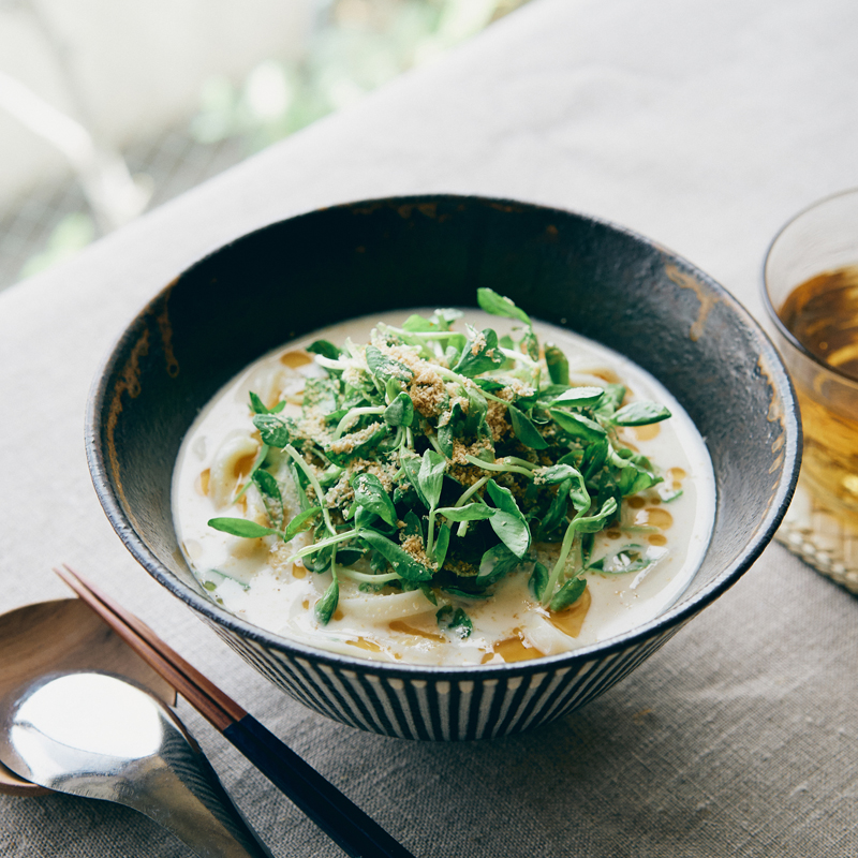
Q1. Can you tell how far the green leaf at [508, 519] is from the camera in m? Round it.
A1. 0.32

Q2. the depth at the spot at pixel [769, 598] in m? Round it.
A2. 0.38

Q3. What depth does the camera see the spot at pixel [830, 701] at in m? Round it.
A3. 0.36

